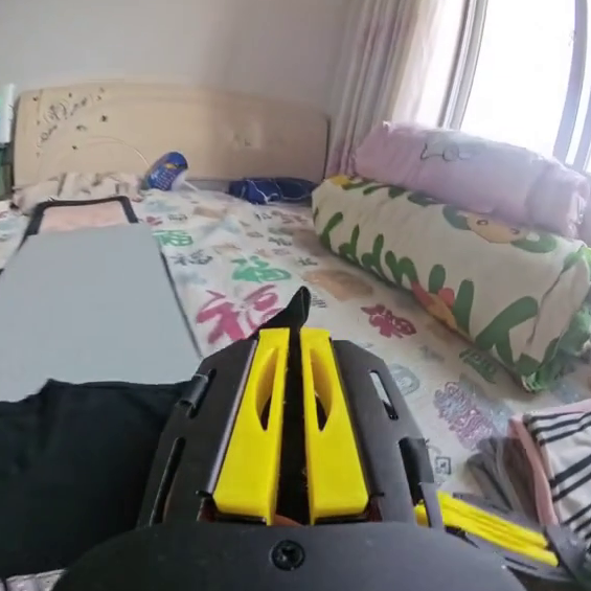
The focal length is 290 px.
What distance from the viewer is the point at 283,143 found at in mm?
2195

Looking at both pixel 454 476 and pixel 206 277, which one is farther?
pixel 206 277

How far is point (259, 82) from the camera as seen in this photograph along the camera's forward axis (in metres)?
1.894

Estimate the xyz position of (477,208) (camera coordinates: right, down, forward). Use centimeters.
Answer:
(55.0, -27.6, 77.8)

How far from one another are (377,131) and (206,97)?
131.5 centimetres

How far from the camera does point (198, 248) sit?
973 mm

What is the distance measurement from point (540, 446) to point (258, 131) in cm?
238.2

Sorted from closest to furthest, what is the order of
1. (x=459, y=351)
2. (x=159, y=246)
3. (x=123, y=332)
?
(x=123, y=332) < (x=459, y=351) < (x=159, y=246)

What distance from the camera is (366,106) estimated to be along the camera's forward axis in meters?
1.652

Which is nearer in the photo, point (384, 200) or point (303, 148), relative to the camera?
point (384, 200)

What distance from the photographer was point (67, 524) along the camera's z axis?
0.198m

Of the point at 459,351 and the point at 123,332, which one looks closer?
the point at 123,332

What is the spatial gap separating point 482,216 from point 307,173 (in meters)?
1.878

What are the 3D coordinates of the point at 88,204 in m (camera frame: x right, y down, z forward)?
(-1.060, -0.490, 1.265)

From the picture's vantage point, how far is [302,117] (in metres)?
2.172

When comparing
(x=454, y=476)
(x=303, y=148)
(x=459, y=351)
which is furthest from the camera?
(x=303, y=148)

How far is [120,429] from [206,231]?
91.7 cm

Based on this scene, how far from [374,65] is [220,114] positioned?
1100mm

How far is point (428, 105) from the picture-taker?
4.808ft

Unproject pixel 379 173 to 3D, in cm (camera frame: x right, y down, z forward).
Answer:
(34.5, -51.6, 114.8)

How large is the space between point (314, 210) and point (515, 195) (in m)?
0.832

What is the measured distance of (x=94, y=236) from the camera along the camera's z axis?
933mm

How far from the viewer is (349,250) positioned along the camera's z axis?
1.084 m
